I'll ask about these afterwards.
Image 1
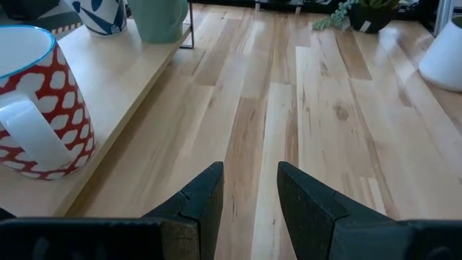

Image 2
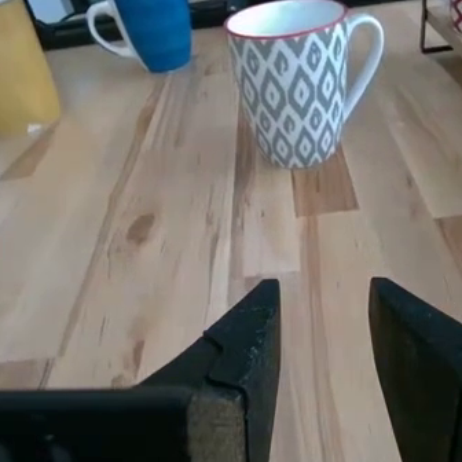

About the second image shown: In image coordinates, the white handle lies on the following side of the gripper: right.
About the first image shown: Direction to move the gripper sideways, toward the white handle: left.
